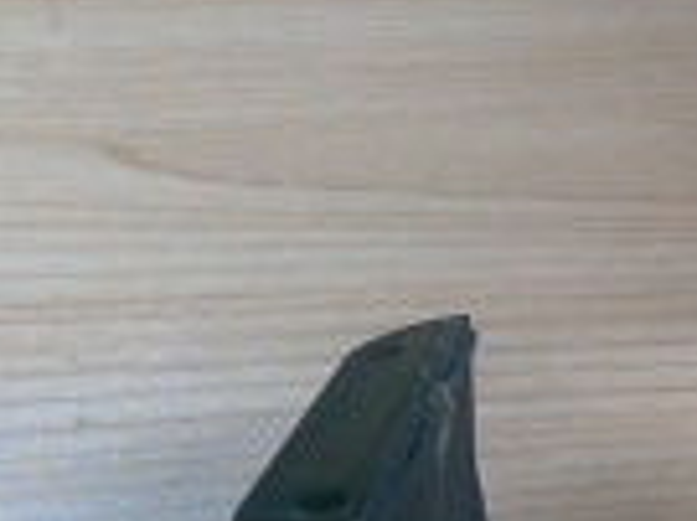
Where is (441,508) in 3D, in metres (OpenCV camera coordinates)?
(0.007, 0.020, 0.090)

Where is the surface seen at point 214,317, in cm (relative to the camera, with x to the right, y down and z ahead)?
(-1.5, 0.7, 14.4)

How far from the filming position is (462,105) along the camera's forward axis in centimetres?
16.8

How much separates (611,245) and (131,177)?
0.209ft

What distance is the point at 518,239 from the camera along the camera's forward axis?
0.154 metres

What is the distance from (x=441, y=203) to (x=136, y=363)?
0.045 meters

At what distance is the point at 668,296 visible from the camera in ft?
0.488

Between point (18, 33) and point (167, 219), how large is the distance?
38mm

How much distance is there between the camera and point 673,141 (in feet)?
0.547

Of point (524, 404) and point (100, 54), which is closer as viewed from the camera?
point (524, 404)

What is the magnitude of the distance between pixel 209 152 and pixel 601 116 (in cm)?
5.7

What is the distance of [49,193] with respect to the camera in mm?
155

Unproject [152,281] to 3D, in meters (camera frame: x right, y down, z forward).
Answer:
(-0.023, 0.003, 0.147)

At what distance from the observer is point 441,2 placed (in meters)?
0.182

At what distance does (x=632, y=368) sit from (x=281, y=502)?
0.257ft

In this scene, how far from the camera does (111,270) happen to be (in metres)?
0.148

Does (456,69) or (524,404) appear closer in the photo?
(524,404)

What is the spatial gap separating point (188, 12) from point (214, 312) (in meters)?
0.053

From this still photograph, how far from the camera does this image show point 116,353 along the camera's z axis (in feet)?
0.463

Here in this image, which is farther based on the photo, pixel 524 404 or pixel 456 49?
pixel 456 49

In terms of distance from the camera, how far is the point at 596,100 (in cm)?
17.1
